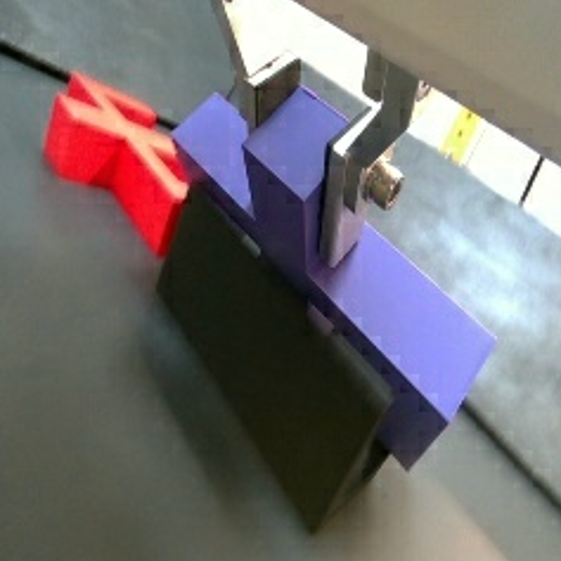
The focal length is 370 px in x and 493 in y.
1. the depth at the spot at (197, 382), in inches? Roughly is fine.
It's about 6in away.
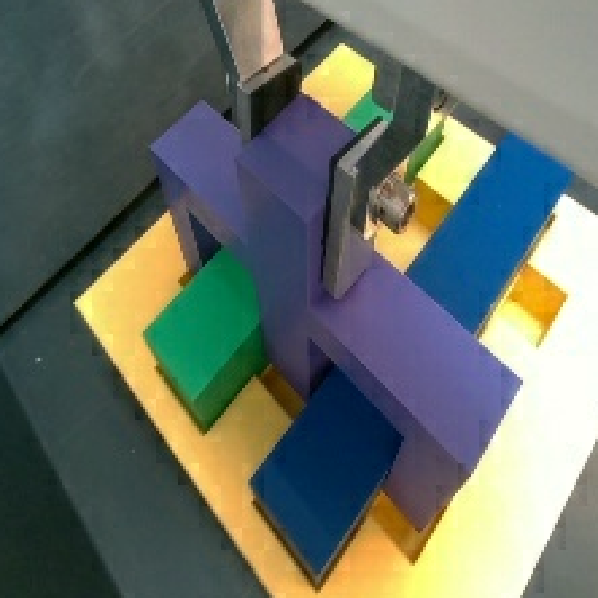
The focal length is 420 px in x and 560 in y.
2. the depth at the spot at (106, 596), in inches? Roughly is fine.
It's about 8in away.
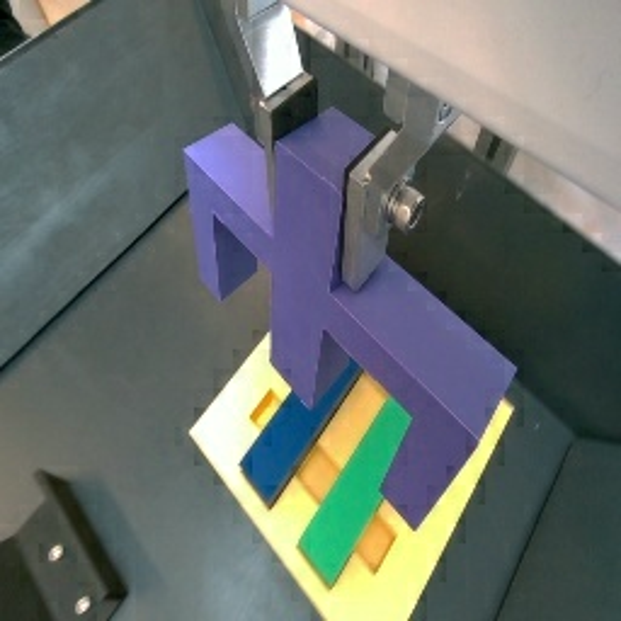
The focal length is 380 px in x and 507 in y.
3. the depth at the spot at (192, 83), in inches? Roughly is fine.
It's about 21in away.
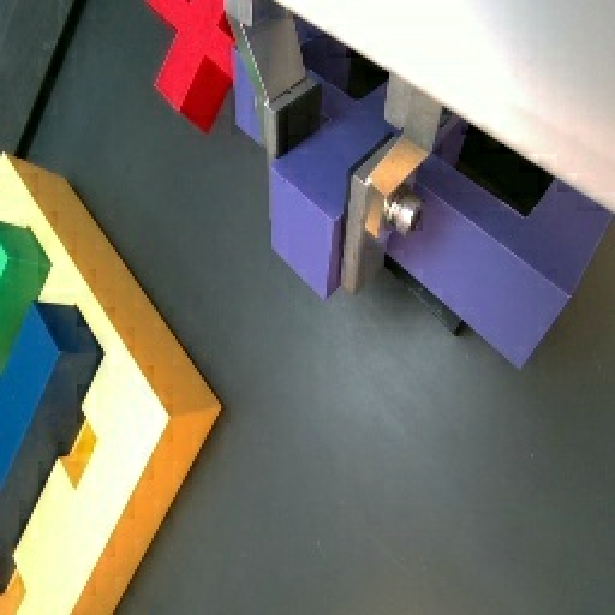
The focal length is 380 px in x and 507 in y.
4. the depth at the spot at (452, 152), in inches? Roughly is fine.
It's about 7in away.
